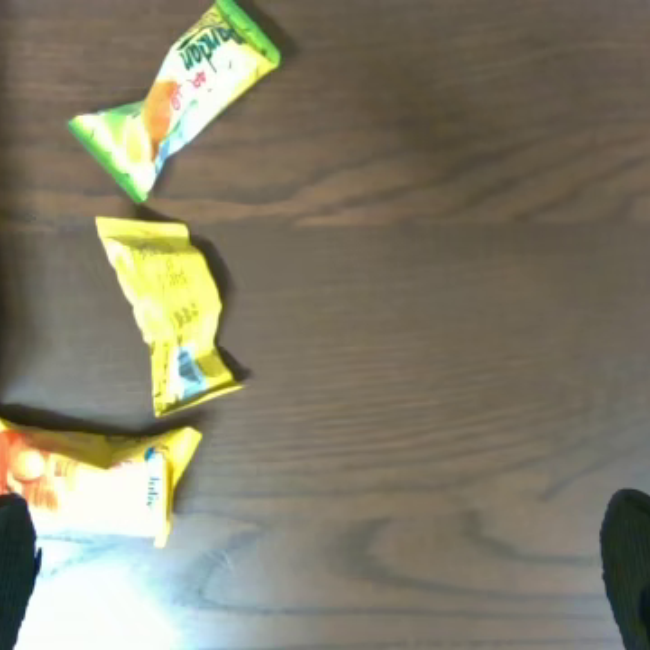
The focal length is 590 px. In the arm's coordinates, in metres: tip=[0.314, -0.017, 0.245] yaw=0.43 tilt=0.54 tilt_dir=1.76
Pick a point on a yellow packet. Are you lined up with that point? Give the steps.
Yellow packet: at (94, 481)
Where the gripper would land: (248, 422)
Error right in the picture ≈ -0.079 m
Error up in the picture ≈ -0.028 m
Picture right, in the arm's axes = (cos(yaw), sin(yaw)) = (cos(0.43), sin(0.43)) = (0.909, 0.417)
Picture up, in the arm's axes = (-sin(yaw), cos(yaw)) = (-0.417, 0.909)
Move = error right × picture right + error up × picture up = -0.079 × (0.909, 0.417) + (-0.028) × (-0.417, 0.909) = (-0.060, -0.058) m
New position = tip + move = (0.314, -0.017) + (-0.060, -0.058) = (0.254, -0.075) m
Distance to move = √((-0.060)² + (-0.058)²) = 0.083 m
Lined up (within 0.02 m)? 0.083 ≥ 0.02, so no
